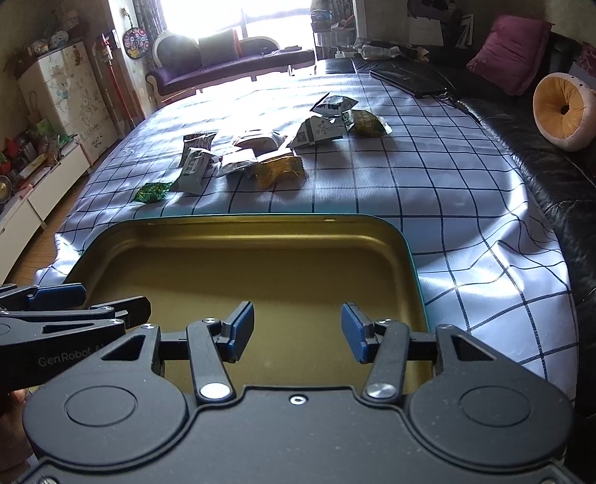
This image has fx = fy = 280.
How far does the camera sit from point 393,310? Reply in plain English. About 20.3cm from the camera.
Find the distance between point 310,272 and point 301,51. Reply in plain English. Roughly 273.4cm in a straight line.
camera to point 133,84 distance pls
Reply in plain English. The depth is 206.9cm.
